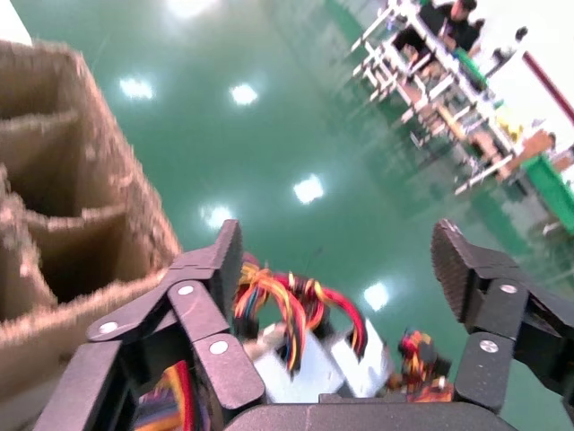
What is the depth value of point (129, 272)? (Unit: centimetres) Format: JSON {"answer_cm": 39.4}
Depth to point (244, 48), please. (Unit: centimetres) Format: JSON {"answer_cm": 304.0}
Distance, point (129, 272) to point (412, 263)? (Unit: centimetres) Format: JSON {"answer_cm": 271.7}
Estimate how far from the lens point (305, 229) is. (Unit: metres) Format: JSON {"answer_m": 2.351}
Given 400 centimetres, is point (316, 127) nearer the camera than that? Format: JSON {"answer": true}
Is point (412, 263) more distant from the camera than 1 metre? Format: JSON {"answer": true}
